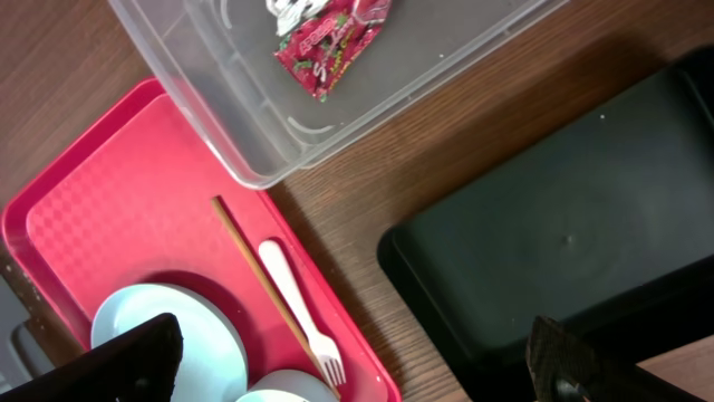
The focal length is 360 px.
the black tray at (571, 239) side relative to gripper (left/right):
Right.
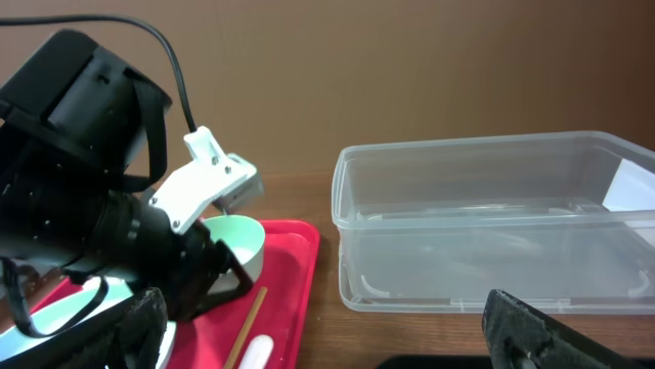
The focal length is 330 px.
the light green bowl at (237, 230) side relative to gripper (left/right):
Left.
